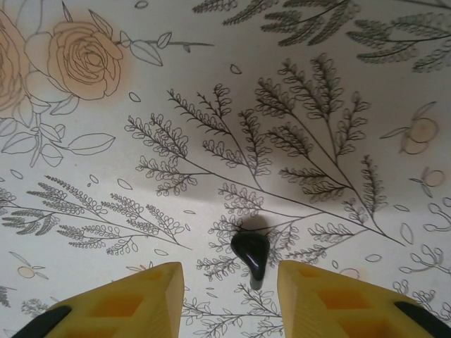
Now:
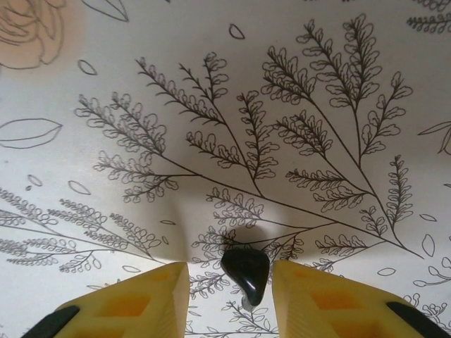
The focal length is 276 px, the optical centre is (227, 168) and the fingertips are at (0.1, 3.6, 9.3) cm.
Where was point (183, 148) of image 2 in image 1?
[200, 153]
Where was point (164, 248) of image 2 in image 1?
[186, 234]
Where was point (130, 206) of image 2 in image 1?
[161, 199]
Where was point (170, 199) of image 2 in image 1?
[191, 193]
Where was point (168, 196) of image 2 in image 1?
[189, 190]
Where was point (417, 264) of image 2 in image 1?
[400, 251]
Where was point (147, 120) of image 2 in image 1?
[174, 132]
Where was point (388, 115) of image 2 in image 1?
[353, 123]
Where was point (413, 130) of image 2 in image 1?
[375, 135]
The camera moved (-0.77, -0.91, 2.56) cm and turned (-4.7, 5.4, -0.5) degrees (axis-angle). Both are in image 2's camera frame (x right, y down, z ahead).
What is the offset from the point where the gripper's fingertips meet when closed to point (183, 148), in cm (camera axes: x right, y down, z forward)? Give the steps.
Same point in image 1: (200, 153)
Lens distortion: small
With the camera's turn undone = (200, 153) rotated by (4.7, -5.4, 0.5) degrees = (173, 129)
Parallax in y = 129 - 148 = -19 px
Pixels from centre = 129 - 168 = -39 px
Depth = (focal length * move down - pixels from centre * move ahead) / parallax = (276 * (-0.91) - (-39) * 2.56) / (-19) = (-251.16 - (-99.84)) / (-19) = -151.32 / (-19) = 8.0 cm
Right of the camera = (x - centre x) * depth / focal length = (183 - 227) * 8.0 / 276 = -1.3 cm
Down from the camera = (y - centre y) * depth / focal length = (148 - 168) * 8.0 / 276 = -0.6 cm
From the fingertips = (right, down, depth) - fingertips = (-1.3, -0.6, 8.0) - (0.1, 3.6, 9.3) = (-1.4, -4.2, -1.3) cm
If I closed now, would that point be between the fingertips? no
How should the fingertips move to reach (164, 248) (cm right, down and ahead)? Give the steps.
Same point in image 1: (186, 234)
Lens distortion: small
With the camera's turn undone = (186, 234) rotated by (4.7, -5.4, 0.5) degrees = (159, 211)
Parallax in y = 211 - 248 = -37 px
Pixels from centre = 211 - 168 = 43 px
Depth = (focal length * move down - pixels from centre * move ahead) / parallax = (276 * (-0.91) - 43 * 2.56) / (-37) = (-251.16 - 110.08) / (-37) = -361.24 / (-37) = 9.8 cm
Right of the camera = (x - centre x) * depth / focal length = (164 - 227) * 9.8 / 276 = -2.2 cm
Down from the camera = (y - centre y) * depth / focal length = (248 - 168) * 9.8 / 276 = 2.8 cm
From the fingertips = (right, down, depth) - fingertips = (-2.2, 2.8, 9.8) - (0.1, 3.6, 9.3) = (-2.3, -0.8, 0.5) cm
If I closed now, would that point be between the fingertips? maybe
